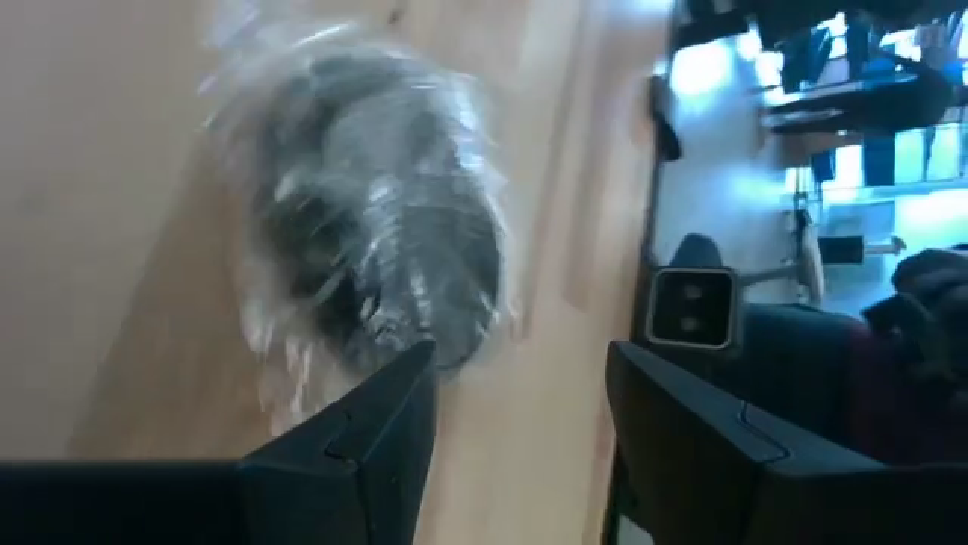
<question>Along the hand's own axes, what displacement gets it to the wrapper located at (351, 141)?
[A] 0.047 m right, 0.045 m down and 0.040 m forward [B] 0.047 m left, 0.045 m up and 0.040 m forward [C] 0.047 m left, 0.045 m down and 0.040 m forward [D] 0.047 m right, 0.045 m up and 0.040 m forward</question>
<answer>B</answer>
